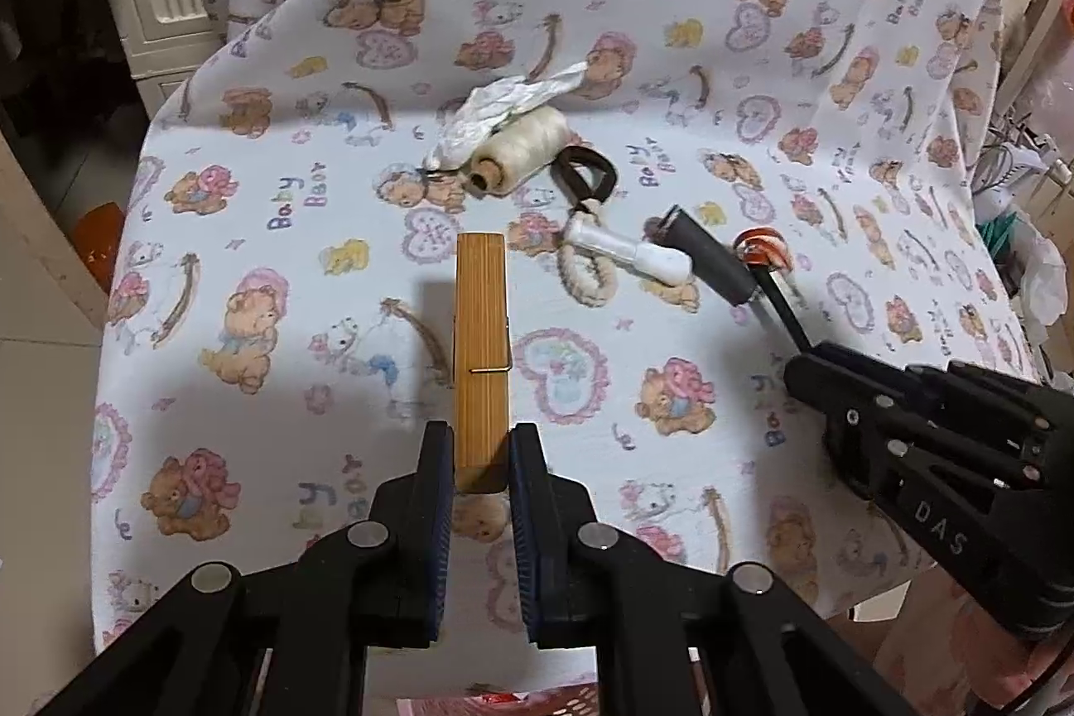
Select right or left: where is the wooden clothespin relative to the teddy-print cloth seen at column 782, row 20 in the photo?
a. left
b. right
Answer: a
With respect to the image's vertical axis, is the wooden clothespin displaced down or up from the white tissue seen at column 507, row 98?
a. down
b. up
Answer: a
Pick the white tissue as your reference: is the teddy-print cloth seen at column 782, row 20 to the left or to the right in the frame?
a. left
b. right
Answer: b
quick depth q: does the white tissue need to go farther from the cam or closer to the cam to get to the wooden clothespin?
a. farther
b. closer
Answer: b
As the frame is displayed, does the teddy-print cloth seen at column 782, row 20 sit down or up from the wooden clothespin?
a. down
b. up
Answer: b
